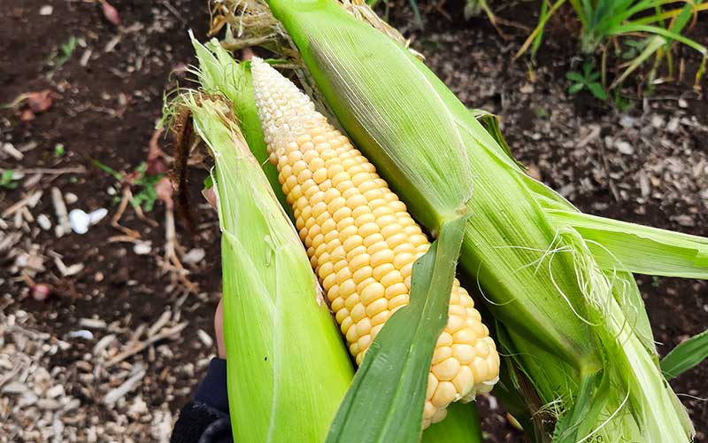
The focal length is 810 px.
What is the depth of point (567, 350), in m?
0.337
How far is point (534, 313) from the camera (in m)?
0.340
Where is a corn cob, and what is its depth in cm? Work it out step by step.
Position in the image: (364, 242)
Endpoints: (252, 64), (470, 399)
Size in the image = √((470 − 252)² + (399 − 64)²) = 400 px
Actual size ≈ 17.5 cm
Depth = focal length × actual size ÷ size in the image = 810 × 17.5 ÷ 400 = 35.4 cm
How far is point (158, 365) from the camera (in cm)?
50.9
